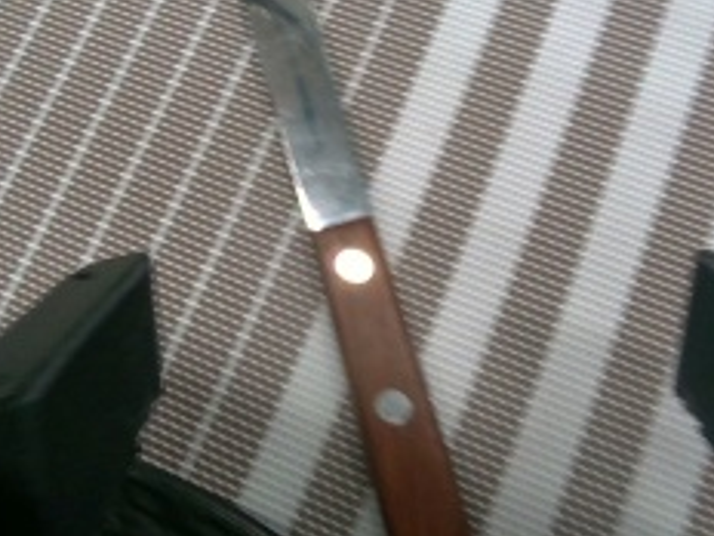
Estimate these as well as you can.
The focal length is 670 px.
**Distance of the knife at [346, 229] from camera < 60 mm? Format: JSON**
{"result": false}

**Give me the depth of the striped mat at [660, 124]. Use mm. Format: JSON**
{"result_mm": 139}

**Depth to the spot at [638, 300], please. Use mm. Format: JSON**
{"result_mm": 132}

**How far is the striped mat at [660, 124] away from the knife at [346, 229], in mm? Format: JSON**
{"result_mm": 70}

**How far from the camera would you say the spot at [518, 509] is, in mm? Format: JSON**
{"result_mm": 126}

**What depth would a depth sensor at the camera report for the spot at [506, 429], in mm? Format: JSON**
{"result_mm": 129}

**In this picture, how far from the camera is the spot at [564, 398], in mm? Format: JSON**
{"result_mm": 129}

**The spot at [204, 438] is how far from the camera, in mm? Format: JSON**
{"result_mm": 132}

